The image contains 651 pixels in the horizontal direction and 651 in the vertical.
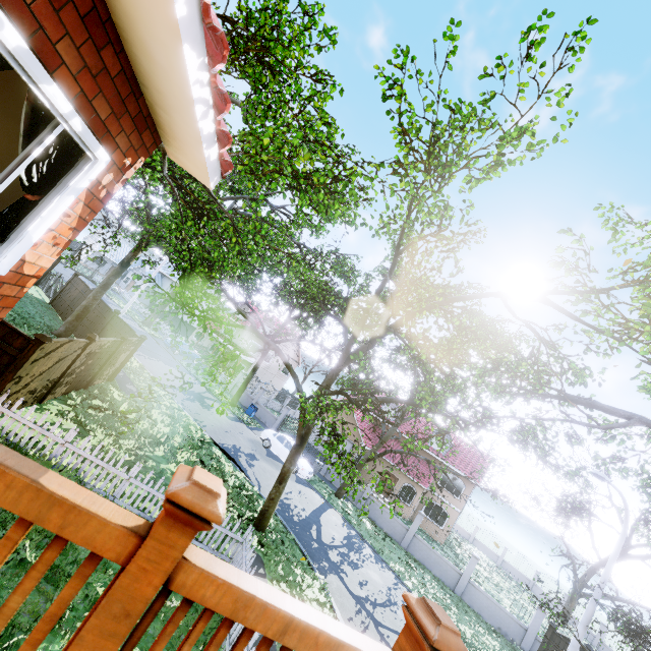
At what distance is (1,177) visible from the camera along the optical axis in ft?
7.62

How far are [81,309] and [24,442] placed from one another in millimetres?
10938

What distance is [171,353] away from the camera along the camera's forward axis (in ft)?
107

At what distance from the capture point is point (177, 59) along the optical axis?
85.8 inches

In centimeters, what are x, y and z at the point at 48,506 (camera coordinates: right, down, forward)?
(-59, 38, 69)

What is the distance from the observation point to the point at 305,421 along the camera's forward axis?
27.1 feet

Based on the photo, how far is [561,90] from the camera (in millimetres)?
5645

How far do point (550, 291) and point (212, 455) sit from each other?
14874 millimetres

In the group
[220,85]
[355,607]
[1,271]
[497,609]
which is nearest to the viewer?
[220,85]

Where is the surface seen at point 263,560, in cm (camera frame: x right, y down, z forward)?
(-196, 749, 1036)

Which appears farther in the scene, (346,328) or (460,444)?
(460,444)

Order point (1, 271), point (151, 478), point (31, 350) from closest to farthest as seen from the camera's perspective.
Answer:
point (1, 271), point (31, 350), point (151, 478)

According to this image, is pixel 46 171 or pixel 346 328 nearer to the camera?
pixel 46 171

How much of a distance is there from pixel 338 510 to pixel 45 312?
2075 centimetres

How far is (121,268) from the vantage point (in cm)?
1731

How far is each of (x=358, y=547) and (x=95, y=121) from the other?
19403 millimetres

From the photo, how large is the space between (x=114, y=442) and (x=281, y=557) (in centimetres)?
675

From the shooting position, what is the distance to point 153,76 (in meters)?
2.56

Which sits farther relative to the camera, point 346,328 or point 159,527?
point 346,328

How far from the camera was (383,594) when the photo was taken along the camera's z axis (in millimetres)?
13594

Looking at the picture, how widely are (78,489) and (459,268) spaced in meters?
8.26

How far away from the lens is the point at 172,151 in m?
3.71

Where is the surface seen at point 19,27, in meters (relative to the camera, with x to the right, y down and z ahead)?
(-1.70, -1.65, 1.81)
